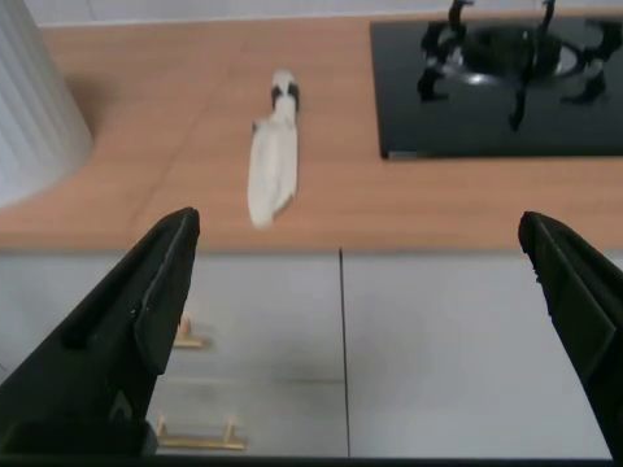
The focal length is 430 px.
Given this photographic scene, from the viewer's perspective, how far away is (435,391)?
0.458 meters

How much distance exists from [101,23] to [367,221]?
616 millimetres

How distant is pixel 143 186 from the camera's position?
36.8 cm

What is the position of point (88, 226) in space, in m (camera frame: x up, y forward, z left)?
(0.006, 0.335, 0.172)

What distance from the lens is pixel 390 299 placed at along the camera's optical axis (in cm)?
33.3

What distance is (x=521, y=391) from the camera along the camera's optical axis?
1.476 feet

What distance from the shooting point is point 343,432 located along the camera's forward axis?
1.846 ft

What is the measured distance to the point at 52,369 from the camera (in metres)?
0.073

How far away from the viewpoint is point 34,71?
0.350 metres

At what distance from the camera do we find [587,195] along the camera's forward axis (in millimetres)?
309

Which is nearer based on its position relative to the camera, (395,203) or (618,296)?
(618,296)

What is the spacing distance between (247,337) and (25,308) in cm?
19.4

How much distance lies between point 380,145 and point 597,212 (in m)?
0.175

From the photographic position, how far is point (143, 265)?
0.332ft

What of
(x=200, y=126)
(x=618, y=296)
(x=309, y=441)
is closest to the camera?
(x=618, y=296)

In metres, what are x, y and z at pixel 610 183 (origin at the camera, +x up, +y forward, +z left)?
(0.039, 0.315, -0.232)

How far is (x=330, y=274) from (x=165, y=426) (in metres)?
0.418

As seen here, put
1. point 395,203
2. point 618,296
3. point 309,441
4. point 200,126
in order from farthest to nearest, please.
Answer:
point 309,441 → point 200,126 → point 395,203 → point 618,296

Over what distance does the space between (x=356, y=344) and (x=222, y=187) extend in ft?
0.605

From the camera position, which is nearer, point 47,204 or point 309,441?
point 47,204

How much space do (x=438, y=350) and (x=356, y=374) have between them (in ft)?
0.300

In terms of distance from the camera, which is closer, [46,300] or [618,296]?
[618,296]

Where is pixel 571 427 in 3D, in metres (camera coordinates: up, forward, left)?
(-0.250, 0.525, -0.335)
